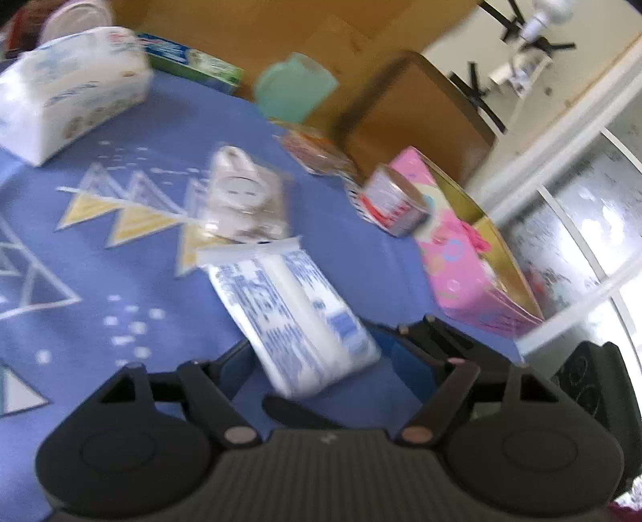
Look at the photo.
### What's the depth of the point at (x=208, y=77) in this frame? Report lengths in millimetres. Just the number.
321

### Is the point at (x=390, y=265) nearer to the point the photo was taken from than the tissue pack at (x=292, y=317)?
no

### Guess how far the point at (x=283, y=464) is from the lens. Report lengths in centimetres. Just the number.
5

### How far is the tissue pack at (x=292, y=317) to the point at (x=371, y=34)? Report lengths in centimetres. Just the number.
48

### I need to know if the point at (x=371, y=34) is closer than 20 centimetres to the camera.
no

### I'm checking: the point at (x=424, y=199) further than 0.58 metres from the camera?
no

